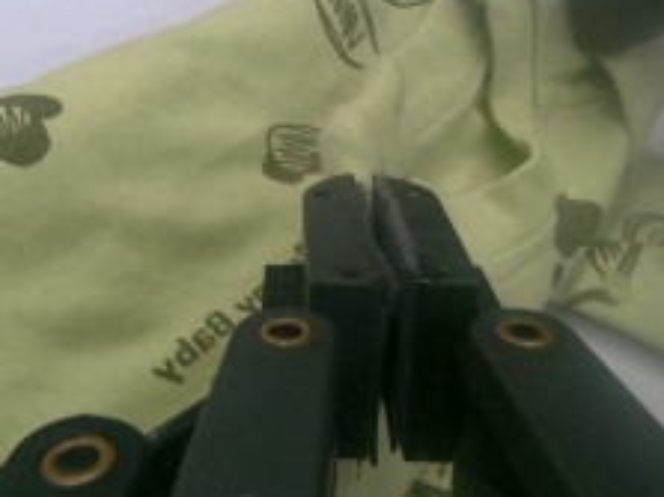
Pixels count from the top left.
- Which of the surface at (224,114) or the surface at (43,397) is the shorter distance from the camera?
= surface at (43,397)
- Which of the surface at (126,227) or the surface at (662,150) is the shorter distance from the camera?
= surface at (126,227)
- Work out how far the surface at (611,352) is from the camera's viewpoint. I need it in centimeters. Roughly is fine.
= 18
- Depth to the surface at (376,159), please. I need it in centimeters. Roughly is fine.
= 16
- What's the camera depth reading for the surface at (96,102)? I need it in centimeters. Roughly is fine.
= 16
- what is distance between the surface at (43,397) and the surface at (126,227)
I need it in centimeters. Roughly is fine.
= 4
